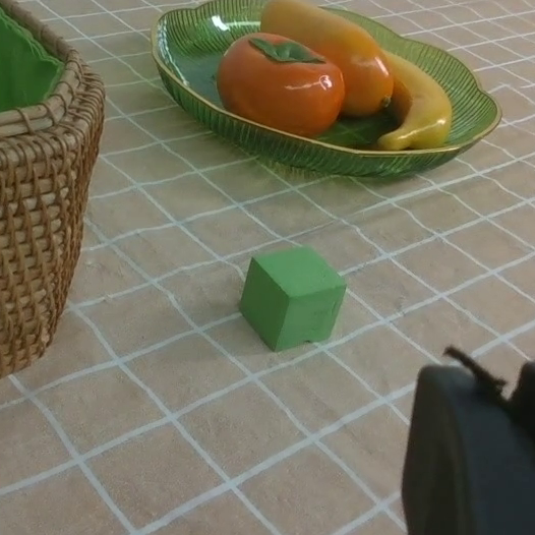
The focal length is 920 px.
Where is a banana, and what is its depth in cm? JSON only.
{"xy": [418, 104], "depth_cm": 64.1}
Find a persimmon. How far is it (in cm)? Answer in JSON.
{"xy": [278, 81], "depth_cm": 61.4}
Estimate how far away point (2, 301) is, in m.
0.381
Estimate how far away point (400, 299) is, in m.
0.529
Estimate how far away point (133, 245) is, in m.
0.526
